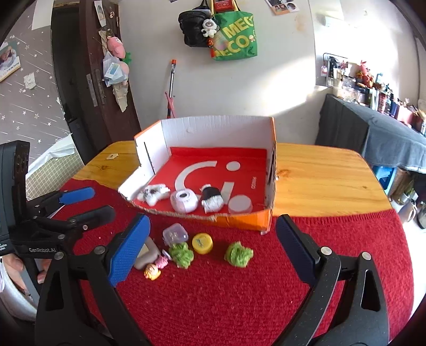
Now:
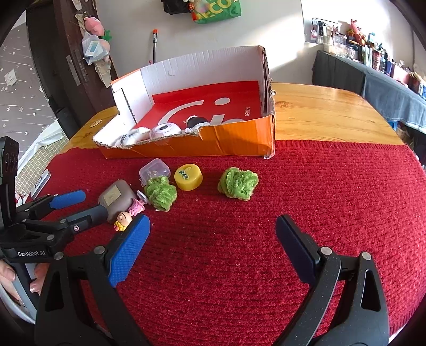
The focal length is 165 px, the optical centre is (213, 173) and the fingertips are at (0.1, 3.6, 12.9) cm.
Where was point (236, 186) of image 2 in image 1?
[237, 259]
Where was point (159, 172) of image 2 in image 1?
[179, 236]
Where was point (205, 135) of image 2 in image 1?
[219, 219]
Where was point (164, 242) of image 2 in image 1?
[183, 289]
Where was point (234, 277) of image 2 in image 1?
[229, 315]
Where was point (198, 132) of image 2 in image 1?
[214, 219]
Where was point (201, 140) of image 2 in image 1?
[215, 221]
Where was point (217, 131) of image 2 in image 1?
[228, 219]
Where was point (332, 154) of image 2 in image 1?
[316, 230]
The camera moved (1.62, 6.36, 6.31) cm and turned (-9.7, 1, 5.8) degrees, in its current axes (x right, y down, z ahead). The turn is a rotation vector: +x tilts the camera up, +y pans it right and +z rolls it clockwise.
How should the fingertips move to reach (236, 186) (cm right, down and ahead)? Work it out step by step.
In image 1: (237, 259)
Lens distortion: too large to triangulate
Depth ≈ 15.1 cm
Right of the camera = (x - centre x) · depth / focal length = (236 - 213) · 15.1 / 165 = 2.1 cm
Down from the camera = (y - centre y) · depth / focal length = (186 - 173) · 15.1 / 165 = 1.2 cm
From the fingertips = (right, down, depth) - fingertips = (2.1, 1.2, 15.1) - (0.1, 3.6, 12.9) = (2.0, -2.4, 2.2) cm
Between the fingers? no
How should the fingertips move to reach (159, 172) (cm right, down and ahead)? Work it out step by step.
In image 1: (179, 236)
Lens distortion: too large to triangulate
Depth ≈ 18.8 cm
Right of the camera ≈ -6.4 cm
Down from the camera ≈ -0.1 cm
From the fingertips = (right, down, depth) - fingertips = (-6.4, -0.1, 18.8) - (0.1, 3.6, 12.9) = (-6.5, -3.7, 5.9) cm
Between the fingers? no
